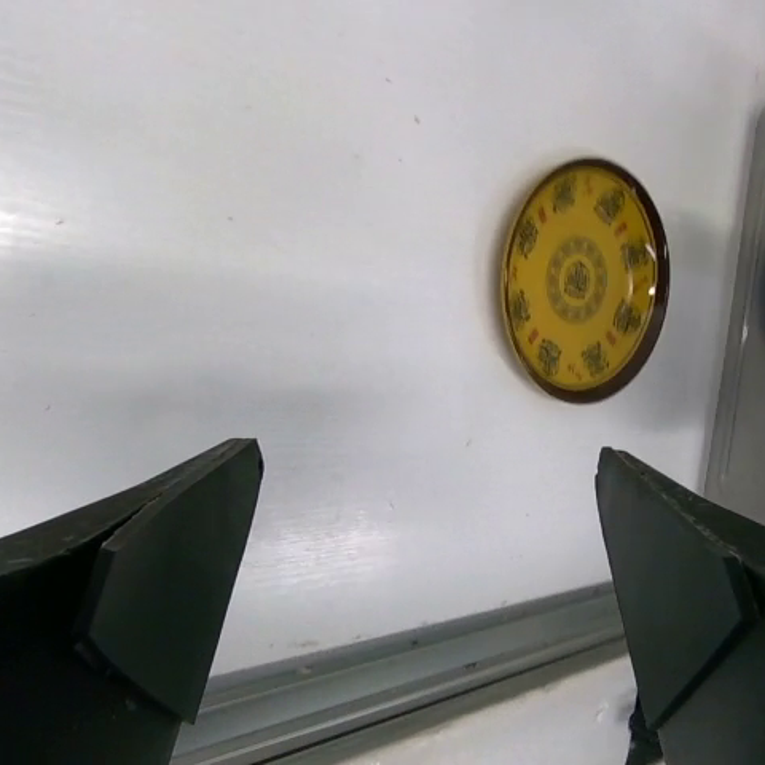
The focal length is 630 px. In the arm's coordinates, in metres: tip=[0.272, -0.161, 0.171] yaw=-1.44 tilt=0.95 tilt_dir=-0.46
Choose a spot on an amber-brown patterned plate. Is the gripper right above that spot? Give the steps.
Amber-brown patterned plate: at (585, 258)
Going straight down, the gripper lands at: (213, 385)
Gap right in the image ≈ 0.234 m
Gap up in the image ≈ 0.065 m
Image right, in the arm's axes = (cos(yaw), sin(yaw)) = (cos(-1.44), sin(-1.44)) = (0.130, -0.991)
Image up, in the arm's axes = (-sin(yaw), cos(yaw)) = (0.991, 0.130)
Move = gap right × image right + gap up × image up = 0.234 × (0.130, -0.991) + 0.065 × (0.991, 0.130) = (0.095, -0.223) m
New position = tip + move = (0.272, -0.161) + (0.095, -0.223) = (0.367, -0.384) m
Distance to move = √(0.095² + (-0.223)²) = 0.242 m
Lined up (within 0.02 m)? 0.242 ≥ 0.02, so no
